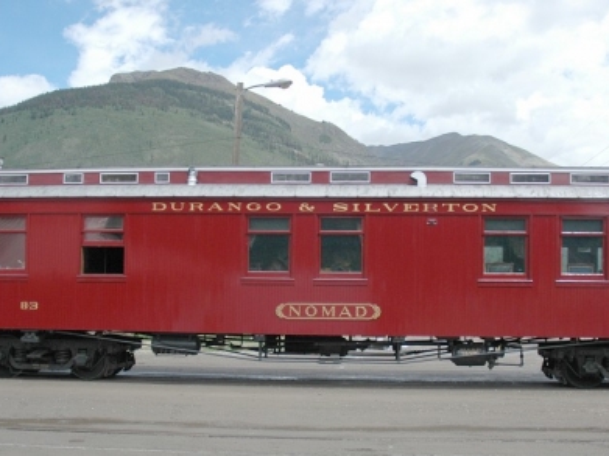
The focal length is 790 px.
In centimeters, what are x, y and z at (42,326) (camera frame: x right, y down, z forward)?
(-482, 181, 1467)

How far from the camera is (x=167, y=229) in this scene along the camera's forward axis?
14.5 meters

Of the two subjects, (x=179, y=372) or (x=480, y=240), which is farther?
(x=179, y=372)

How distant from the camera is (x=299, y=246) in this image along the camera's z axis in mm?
14093

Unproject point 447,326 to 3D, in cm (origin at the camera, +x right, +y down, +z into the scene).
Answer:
(254, 174, 1389)

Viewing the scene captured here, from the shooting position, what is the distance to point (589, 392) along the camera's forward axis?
1317 cm

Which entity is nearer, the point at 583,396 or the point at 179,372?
the point at 583,396

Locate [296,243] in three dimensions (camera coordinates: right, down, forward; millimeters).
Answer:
(-138, 279, 14110)

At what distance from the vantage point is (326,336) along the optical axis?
14.4 metres

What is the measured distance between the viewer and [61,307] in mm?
14641

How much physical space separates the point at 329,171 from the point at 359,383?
3964 mm

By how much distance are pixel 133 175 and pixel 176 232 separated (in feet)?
4.85

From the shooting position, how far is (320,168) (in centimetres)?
1445

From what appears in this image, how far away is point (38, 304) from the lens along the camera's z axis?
48.3ft

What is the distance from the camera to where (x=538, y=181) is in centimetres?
1406

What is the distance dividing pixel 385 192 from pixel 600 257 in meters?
3.94

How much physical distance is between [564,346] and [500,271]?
1692 millimetres

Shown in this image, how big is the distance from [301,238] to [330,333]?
69.9 inches

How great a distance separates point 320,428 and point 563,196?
6516mm

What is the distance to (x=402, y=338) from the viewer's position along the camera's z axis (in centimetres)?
1411

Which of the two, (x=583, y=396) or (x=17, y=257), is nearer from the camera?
(x=583, y=396)
